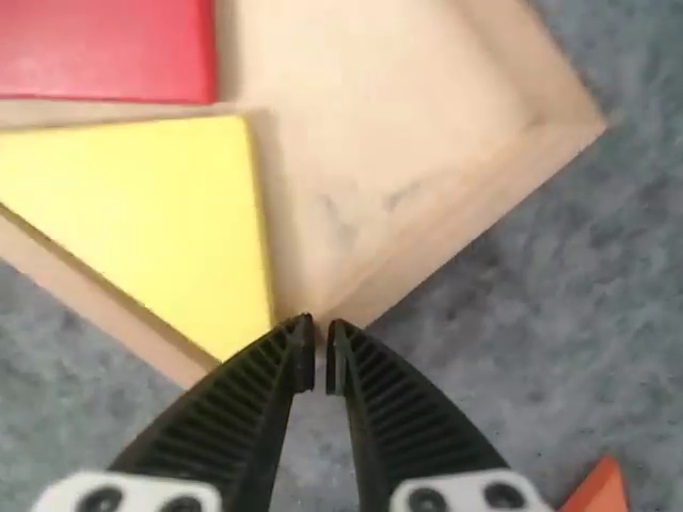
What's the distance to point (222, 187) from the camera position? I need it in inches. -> 4.5
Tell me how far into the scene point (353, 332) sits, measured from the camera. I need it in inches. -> 4.7
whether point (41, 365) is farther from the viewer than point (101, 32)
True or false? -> True.
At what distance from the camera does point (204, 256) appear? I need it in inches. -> 4.7
